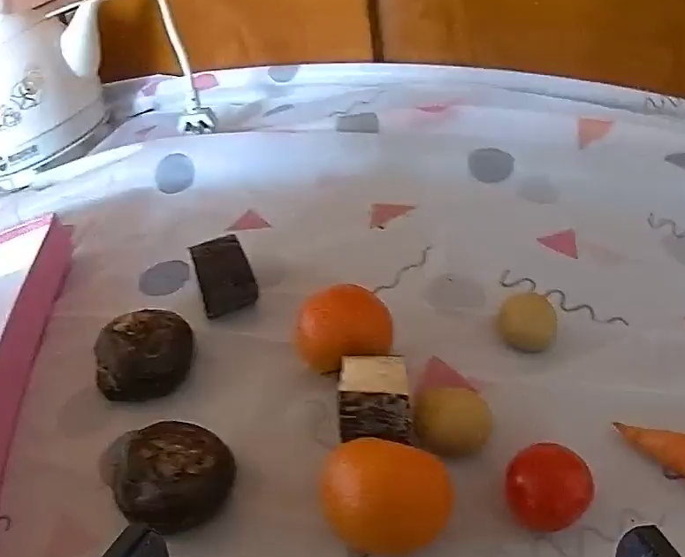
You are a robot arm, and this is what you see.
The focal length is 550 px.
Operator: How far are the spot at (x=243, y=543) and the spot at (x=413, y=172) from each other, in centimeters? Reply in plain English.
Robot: Measured in 3D, the distance from the spot at (x=243, y=543) to the spot at (x=413, y=172) is 25.8 centimeters.
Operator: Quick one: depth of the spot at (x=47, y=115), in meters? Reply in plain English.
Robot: The spot at (x=47, y=115) sits 0.453 meters from the camera.
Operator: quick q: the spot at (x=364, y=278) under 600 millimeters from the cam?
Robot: yes
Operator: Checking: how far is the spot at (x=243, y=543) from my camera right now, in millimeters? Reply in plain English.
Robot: The spot at (x=243, y=543) is at a depth of 166 millimeters.
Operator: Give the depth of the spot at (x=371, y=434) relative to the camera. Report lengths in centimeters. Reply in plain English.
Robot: The distance between the lens and the spot at (x=371, y=434) is 18.1 centimeters.
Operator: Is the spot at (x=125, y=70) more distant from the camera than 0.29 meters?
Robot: yes
